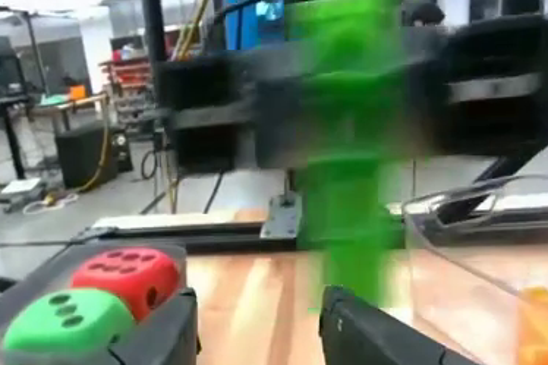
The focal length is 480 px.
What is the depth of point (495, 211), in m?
0.60
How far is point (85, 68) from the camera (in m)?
5.04
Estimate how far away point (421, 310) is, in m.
0.46
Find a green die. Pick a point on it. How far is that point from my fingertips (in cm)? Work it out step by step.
Where the fingertips would meet: at (262, 308), depth ≈ 11.0 cm
Green die: at (78, 317), depth ≈ 35.7 cm
Ahead = object depth - fingertip depth = 35.7 - 11.0 = 24.7 cm
Right of the fingertips ≈ -11.5 cm
Down from the fingertips ≈ 5.1 cm
Straight-line distance = sqrt(ahead^2 + right^2 + down^2) = sqrt(24.7^2 + (-11.5)^2 + 5.1^2) = 27.7 cm
